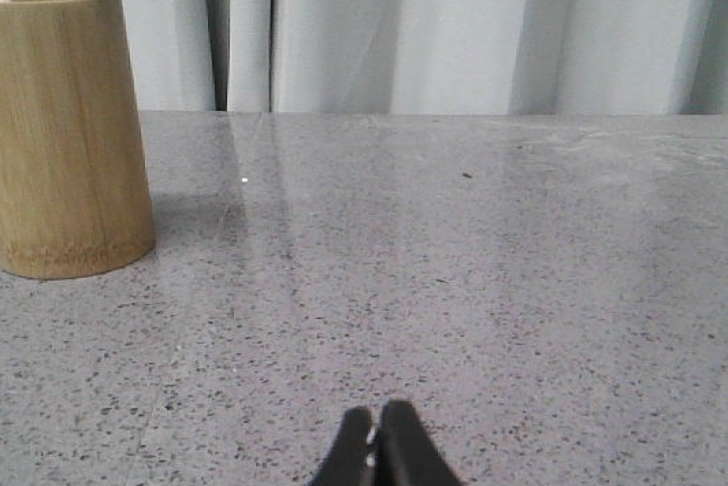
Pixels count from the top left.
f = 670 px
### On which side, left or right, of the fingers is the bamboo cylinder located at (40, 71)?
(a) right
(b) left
b

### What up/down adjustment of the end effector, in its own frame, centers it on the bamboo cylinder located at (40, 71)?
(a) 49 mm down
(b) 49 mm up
b

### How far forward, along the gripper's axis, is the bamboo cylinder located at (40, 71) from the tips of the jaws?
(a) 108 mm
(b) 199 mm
b

